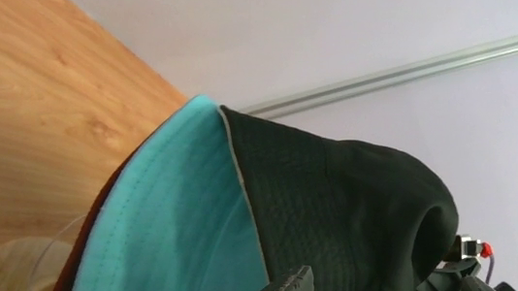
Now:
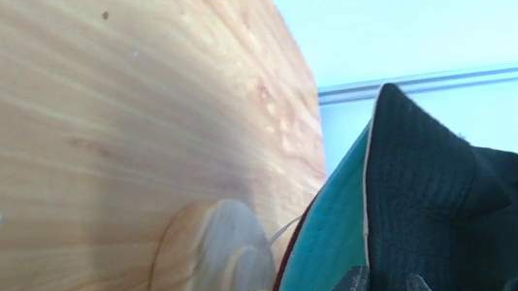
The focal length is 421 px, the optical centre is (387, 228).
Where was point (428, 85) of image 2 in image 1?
[317, 100]
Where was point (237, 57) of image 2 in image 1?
[42, 94]
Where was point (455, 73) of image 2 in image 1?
[341, 85]
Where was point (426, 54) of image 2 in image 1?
[304, 70]
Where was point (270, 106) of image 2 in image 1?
[111, 140]
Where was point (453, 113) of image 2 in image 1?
[347, 123]
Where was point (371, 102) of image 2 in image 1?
hidden
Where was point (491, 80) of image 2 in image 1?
[378, 86]
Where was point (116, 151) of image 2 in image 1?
out of view
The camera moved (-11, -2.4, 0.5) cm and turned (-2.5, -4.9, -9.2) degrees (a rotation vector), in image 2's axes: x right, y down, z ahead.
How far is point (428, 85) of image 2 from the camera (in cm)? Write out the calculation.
Match in image 1: (317, 100)
Lens distortion: small
Corrected for the turn = (317, 100) rotated by (2.5, 4.9, 9.2) degrees = (376, 74)
Disparity in x = 376 − 428 = -52 px
Pixels from centre = 376 − 387 = -11 px
Depth = (focal length × move right − pixels from centre × move ahead) ÷ disparity = (421 × (-11) − (-11) × 0.5) ÷ (-52) = (-4631 − (-5.5)) ÷ (-52) = -4625.5 ÷ (-52) = 89.0 cm
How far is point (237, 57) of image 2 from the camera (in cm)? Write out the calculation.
Match in image 1: (42, 94)
Lens distortion: too large to triangulate
Depth by eye ≈ 37.1 cm
